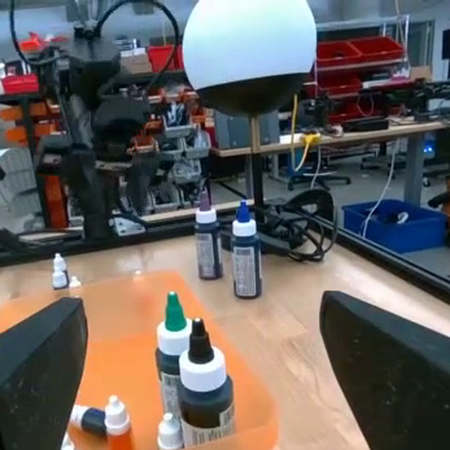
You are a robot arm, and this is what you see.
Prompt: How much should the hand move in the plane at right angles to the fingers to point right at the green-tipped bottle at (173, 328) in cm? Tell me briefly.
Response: Just 1cm left and 10cm down.

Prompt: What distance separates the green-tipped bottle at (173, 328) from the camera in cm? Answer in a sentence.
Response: The green-tipped bottle at (173, 328) sits about 28cm away.

